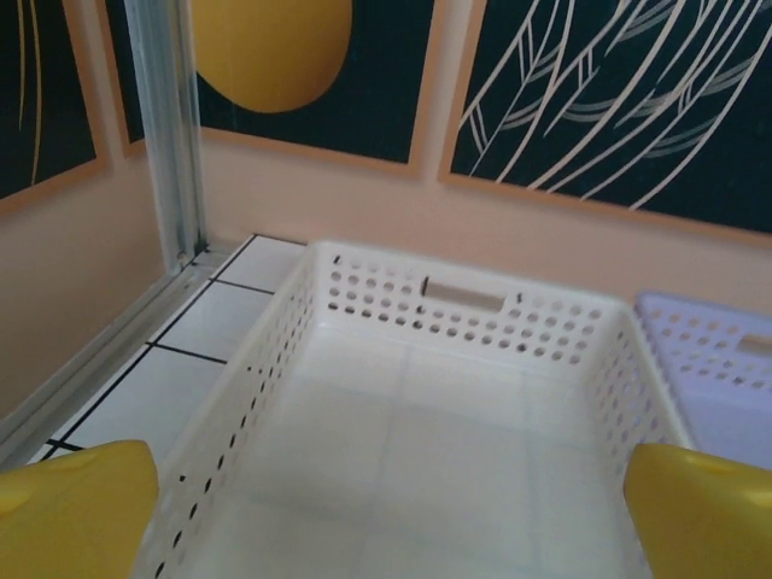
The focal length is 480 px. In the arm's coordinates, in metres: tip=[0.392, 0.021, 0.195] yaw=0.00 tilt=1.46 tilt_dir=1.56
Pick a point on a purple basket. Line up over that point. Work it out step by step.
Purple basket: at (712, 349)
Going straight down, the gripper lands: below the picture
Error right in the picture ~ 0.290 m
Error up in the picture ~ 0.247 m
Picture right, in the arm's axes = (cos(yaw), sin(yaw)) = (cos(0.00), sin(0.00)) = (1.000, 0.000)
Picture up, in the arm's axes = (-sin(yaw), cos(yaw)) = (0.000, 1.000)
Move = error right * picture right + error up * picture up = 0.290 * (1.000, 0.000) + 0.247 * (0.000, 1.000) = (0.290, 0.247) m
Goal = tip + move = (0.392, 0.021) + (0.290, 0.247) = (0.682, 0.268) m
Length of the move = sqrt(0.290**2 + 0.247**2) = 0.381 m
Lined up before the move (within 0.02 m)? 0.381 >= 0.02, so no
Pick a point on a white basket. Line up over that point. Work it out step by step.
White basket: at (580, 338)
Going straight down, the gripper lands: below the picture
Error right in the picture ~ 0.175 m
Error up in the picture ~ 0.243 m
Picture right, in the arm's axes = (cos(yaw), sin(yaw)) = (cos(0.00), sin(0.00)) = (1.000, 0.000)
Picture up, in the arm's axes = (-sin(yaw), cos(yaw)) = (0.000, 1.000)
Move = error right * picture right + error up * picture up = 0.175 * (1.000, 0.000) + 0.243 * (0.000, 1.000) = (0.175, 0.243) m
Goal = tip + move = (0.392, 0.021) + (0.175, 0.243) = (0.567, 0.264) m
Length of the move = sqrt(0.175**2 + 0.243**2) = 0.299 m
Lined up before the move (within 0.02 m)? 0.299 >= 0.02, so no
